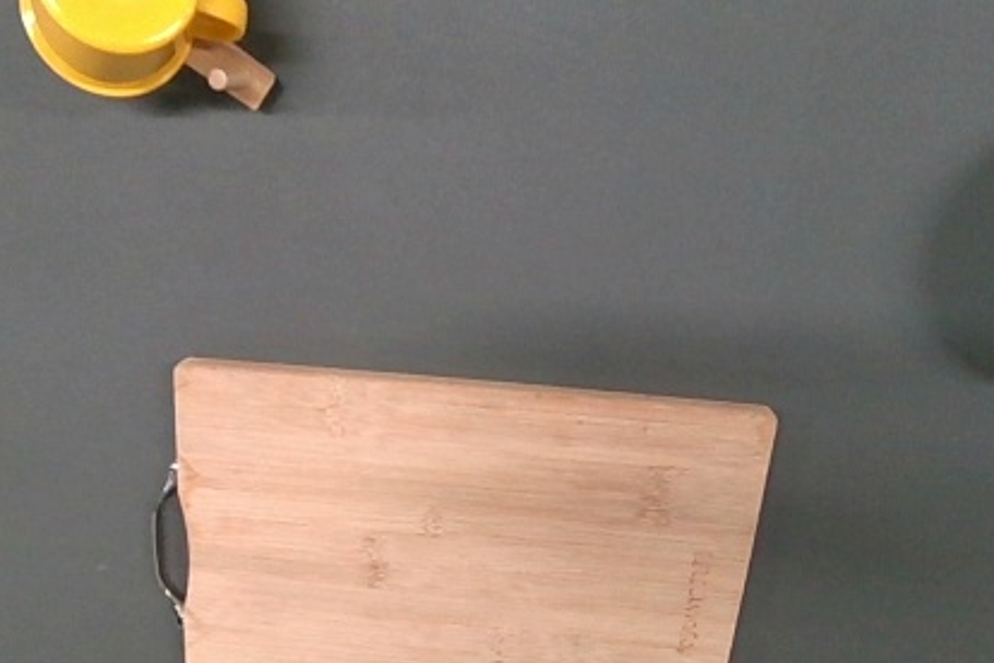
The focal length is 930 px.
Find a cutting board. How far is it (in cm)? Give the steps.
Location: (438, 563)
Endpoints: (187, 539), (739, 589)
Span in pixels = √((739 − 187)² + (589 − 539)²) = 554 px
Actual span ≈ 32.3 cm
Distance from the camera = focal length × actual span ÷ span in pixels = 930 × 32.3 ÷ 554 = 54.2 cm
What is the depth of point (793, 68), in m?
0.448
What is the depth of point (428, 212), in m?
0.488
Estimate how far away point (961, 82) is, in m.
0.443
